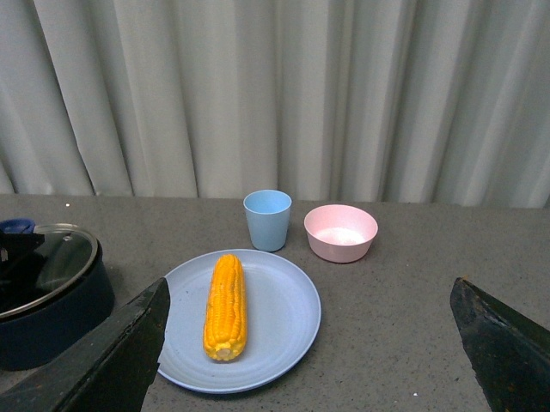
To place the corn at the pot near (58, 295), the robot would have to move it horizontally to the left in the image.
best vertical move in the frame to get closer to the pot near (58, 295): down
